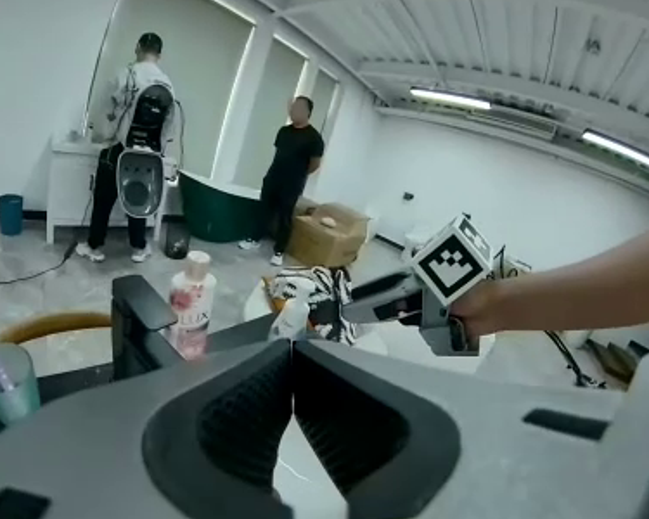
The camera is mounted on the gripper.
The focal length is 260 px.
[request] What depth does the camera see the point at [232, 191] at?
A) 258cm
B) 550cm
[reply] A
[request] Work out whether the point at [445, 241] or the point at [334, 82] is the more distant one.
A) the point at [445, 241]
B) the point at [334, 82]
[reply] B
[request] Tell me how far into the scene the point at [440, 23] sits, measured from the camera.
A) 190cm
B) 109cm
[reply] A
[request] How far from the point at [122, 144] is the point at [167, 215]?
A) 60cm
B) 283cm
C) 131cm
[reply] C
